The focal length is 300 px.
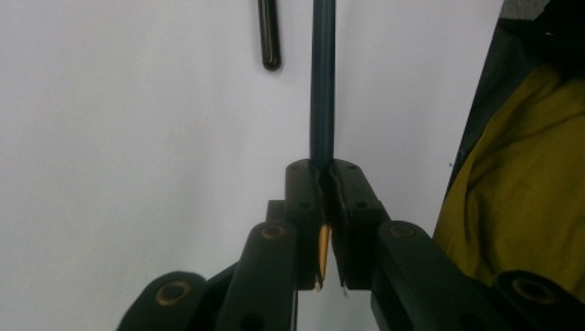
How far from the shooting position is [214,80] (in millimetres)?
182

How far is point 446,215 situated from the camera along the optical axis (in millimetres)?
258

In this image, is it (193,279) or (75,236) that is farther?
(75,236)

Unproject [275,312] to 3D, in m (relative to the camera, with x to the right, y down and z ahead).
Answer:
(-0.003, 0.024, 0.049)

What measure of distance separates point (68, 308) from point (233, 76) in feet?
0.53

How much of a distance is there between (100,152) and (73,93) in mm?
38

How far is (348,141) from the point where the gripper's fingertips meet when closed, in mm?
83

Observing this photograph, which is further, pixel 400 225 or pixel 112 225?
pixel 112 225

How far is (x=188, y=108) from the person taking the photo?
179 mm

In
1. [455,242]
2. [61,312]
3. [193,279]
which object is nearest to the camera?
[193,279]

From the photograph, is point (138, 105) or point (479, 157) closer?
point (138, 105)

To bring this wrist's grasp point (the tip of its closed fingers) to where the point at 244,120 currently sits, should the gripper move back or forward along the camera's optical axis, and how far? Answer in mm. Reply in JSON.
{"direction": "forward", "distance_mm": 69}

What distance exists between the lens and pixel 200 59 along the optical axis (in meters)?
0.18

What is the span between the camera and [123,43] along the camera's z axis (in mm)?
178

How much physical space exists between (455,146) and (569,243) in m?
0.12

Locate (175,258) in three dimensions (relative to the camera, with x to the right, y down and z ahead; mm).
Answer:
(-67, 53, 172)

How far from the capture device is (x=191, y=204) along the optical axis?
17.5 centimetres

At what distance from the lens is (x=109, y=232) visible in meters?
0.17

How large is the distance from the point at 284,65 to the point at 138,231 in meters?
0.13

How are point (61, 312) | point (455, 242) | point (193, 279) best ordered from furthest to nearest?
point (455, 242), point (61, 312), point (193, 279)

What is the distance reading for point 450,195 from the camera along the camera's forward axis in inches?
10.23

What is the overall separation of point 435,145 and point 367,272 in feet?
0.47

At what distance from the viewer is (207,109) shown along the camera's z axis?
18.0 centimetres

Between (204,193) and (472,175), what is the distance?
0.24 metres

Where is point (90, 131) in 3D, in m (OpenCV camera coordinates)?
(-0.117, -0.020, 0.172)

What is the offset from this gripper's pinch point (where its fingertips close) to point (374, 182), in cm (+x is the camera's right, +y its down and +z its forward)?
(4.2, 0.3, 7.6)

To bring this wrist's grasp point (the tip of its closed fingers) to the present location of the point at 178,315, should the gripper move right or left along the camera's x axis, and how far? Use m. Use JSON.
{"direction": "left", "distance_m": 0.029}
